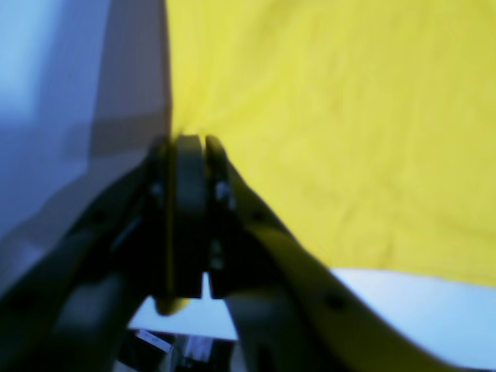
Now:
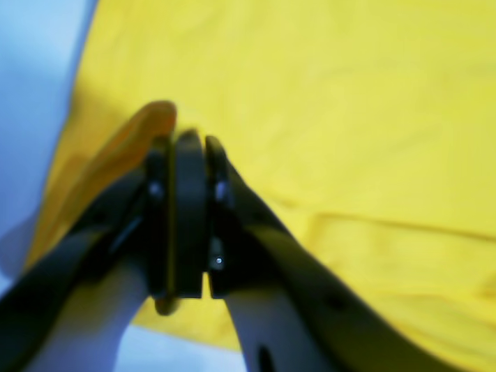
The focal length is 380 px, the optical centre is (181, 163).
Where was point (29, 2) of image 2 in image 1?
out of view
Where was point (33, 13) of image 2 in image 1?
out of view
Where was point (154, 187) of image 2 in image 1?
on the gripper
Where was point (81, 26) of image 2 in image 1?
out of view
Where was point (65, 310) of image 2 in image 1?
on the gripper
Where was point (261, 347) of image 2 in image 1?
on the gripper
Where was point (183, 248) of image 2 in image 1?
on the gripper
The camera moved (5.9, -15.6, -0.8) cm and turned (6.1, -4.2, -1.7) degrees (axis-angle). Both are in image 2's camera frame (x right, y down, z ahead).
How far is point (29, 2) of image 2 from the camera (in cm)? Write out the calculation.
Match in image 1: out of view, so can't triangulate
Depth by eye ~ 18.4 cm
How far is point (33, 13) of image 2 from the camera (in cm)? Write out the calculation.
Match in image 1: out of view, so can't triangulate
Depth by eye ~ 18.4 cm
